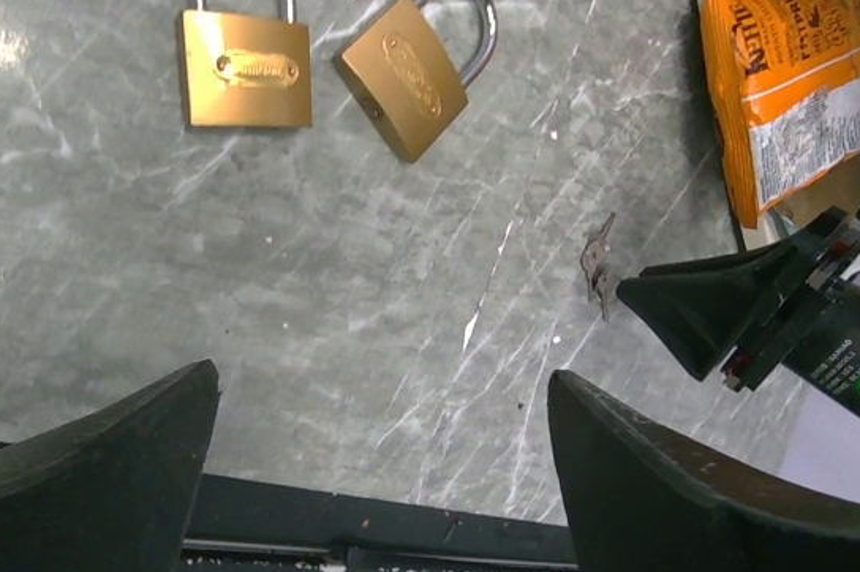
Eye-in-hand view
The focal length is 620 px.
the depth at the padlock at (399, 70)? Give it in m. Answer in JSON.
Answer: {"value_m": 0.305}
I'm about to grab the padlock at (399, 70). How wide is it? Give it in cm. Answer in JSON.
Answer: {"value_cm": 6.4}
